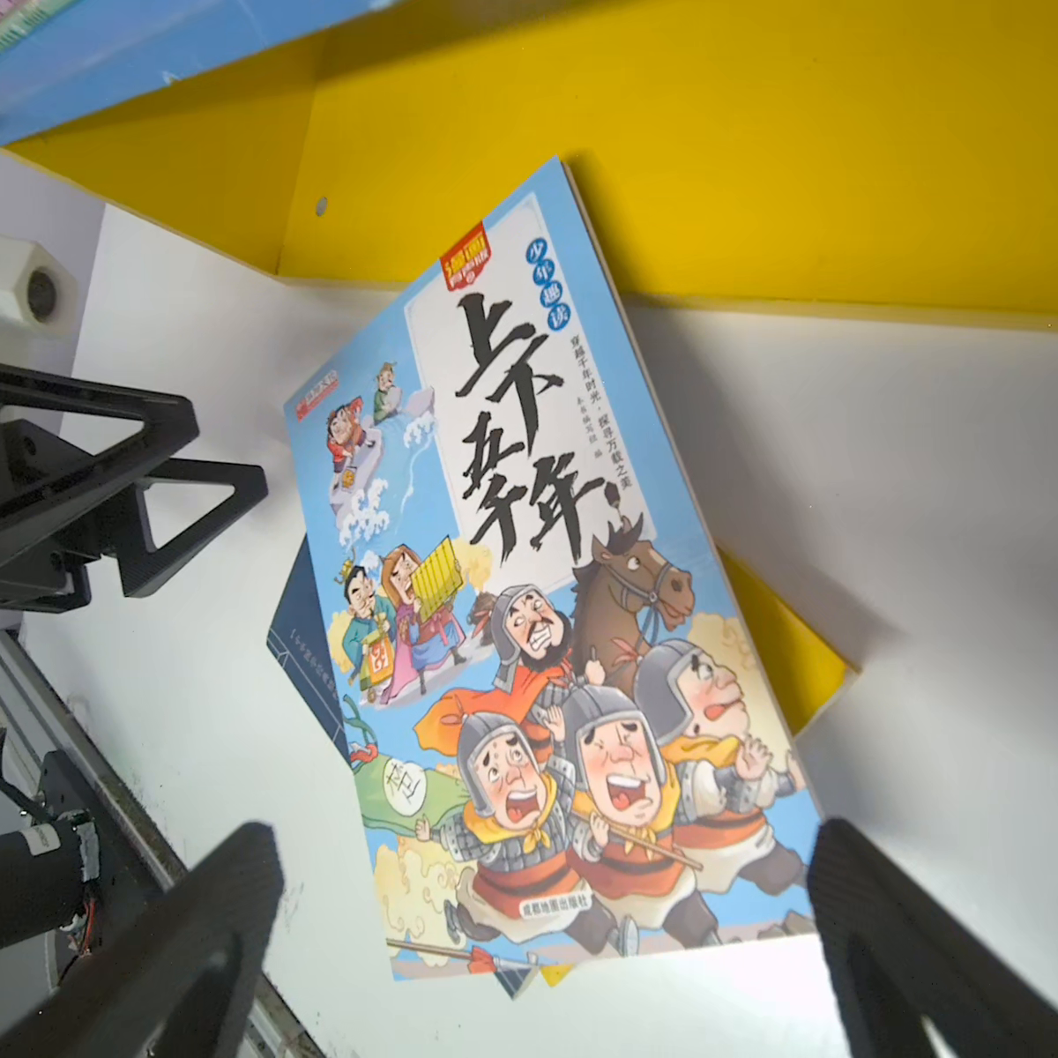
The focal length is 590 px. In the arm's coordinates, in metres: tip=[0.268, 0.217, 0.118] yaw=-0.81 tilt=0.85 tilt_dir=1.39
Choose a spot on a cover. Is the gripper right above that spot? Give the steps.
Cover: at (592, 813)
Where the gripper would land: (709, 770)
Gap right in the picture ≈ -0.037 m
Gap up in the picture ≈ -0.016 m
Picture right, in the arm's axes = (cos(yaw), sin(yaw)) = (cos(-0.81), sin(-0.81)) = (0.689, -0.724)
Picture up, in the arm's axes = (-sin(yaw), cos(yaw)) = (0.724, 0.689)
Move = gap right × picture right + gap up × picture up = -0.037 × (0.689, -0.724) + (-0.016) × (0.724, 0.689) = (-0.037, 0.016) m
Goal = tip + move = (0.268, 0.217) + (-0.037, 0.016) = (0.231, 0.233) m
Length of the move = √((-0.037)² + 0.016²) = 0.040 m
Lined up (within 0.02 m)? 0.040 ≥ 0.02, so no
